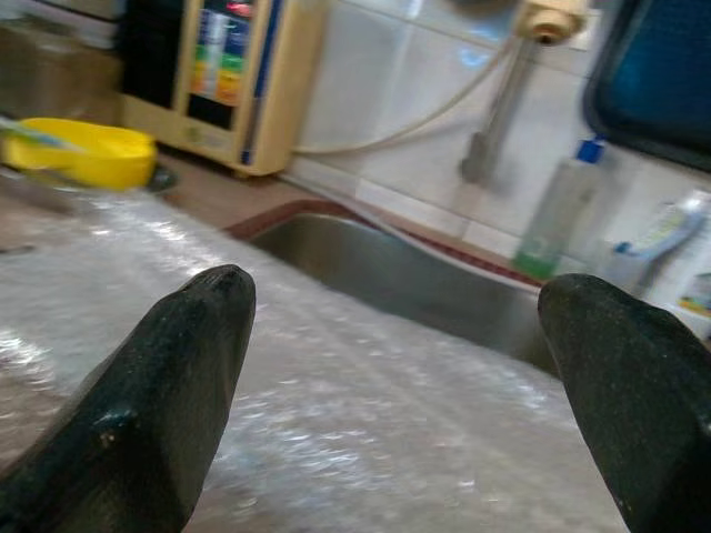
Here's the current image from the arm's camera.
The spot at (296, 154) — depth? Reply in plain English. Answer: 0.740 m or so.
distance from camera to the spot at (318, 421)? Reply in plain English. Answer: Depth: 0.207 m.
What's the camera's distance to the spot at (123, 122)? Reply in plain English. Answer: 0.613 m.
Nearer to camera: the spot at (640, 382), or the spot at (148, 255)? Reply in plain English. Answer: The nearer one is the spot at (640, 382).
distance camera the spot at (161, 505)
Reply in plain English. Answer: Estimated at 0.062 m.
